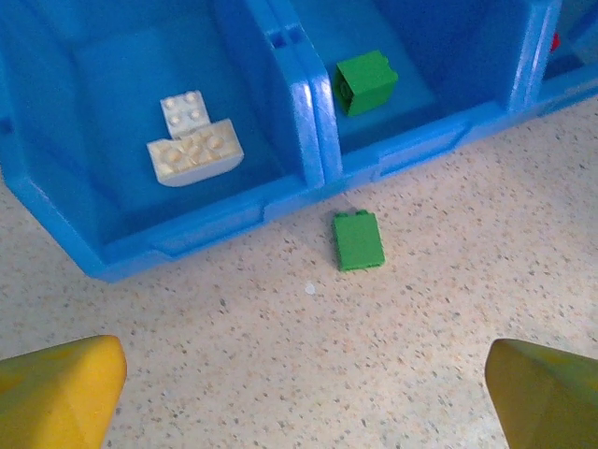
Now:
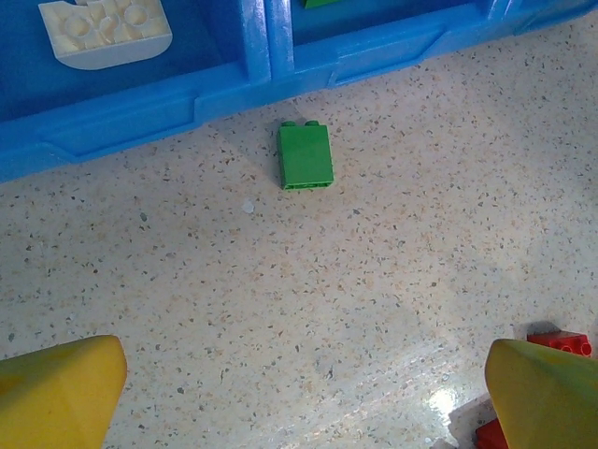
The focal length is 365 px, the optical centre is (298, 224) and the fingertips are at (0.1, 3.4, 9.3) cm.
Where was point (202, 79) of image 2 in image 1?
[269, 190]
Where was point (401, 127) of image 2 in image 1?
[443, 207]
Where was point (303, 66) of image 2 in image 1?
[350, 171]
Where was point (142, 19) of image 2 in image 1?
[220, 143]
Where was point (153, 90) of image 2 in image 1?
[231, 202]
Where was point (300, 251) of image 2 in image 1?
[359, 327]
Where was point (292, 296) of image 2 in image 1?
[356, 370]
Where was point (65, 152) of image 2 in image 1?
[164, 253]
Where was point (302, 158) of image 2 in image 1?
[355, 243]
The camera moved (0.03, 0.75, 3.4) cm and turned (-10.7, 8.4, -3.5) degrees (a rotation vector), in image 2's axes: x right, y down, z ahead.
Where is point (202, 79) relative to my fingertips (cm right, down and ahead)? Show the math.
Same point in image 1: (269, 190)
Lens distortion: small
With the camera's turn undone = (269, 190) rotated by (10.7, -8.4, 3.5) degrees = (216, 114)
Shift in y = 114 - 79 = 35 px
Pixels from centre = 114 - 224 = -110 px
Depth = (focal length · move down - pixels from centre · move ahead) / shift = (365 · 0.75 - (-110) · 3.4) / 35 = (273.75 - (-374)) / 35 = 647.75 / 35 = 18.5 cm
Right of the camera = (x - centre x) · depth / focal length = (202 - 298) · 18.5 / 365 = -4.9 cm
Down from the camera = (y - centre y) · depth / focal length = (79 - 224) · 18.5 / 365 = -7.3 cm
Offset = (right, down, depth) - fingertips = (-4.9, -7.3, 18.5) - (0.1, 3.4, 9.3) = (-5.0, -10.7, 9.2) cm
Between the fingers? no
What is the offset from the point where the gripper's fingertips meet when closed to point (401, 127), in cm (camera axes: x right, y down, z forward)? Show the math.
Same point in image 1: (443, 207)
Lens distortion: small
With the camera's turn undone = (443, 207) rotated by (10.7, -8.4, 3.5) degrees = (389, 147)
Shift in y = 147 - 127 = 20 px
Pixels from centre = 147 - 224 = -77 px
Depth = (focal length · move down - pixels from centre · move ahead) / shift = (365 · 0.75 - (-77) · 3.4) / 20 = (273.75 - (-261.8)) / 20 = 535.55 / 20 = 26.8 cm
Right of the camera = (x - centre x) · depth / focal length = (401 - 298) · 26.8 / 365 = 7.6 cm
Down from the camera = (y - centre y) · depth / focal length = (127 - 224) · 26.8 / 365 = -7.1 cm
Offset = (right, down, depth) - fingertips = (7.6, -7.1, 26.8) - (0.1, 3.4, 9.3) = (7.5, -10.5, 17.5) cm
Between the fingers? no
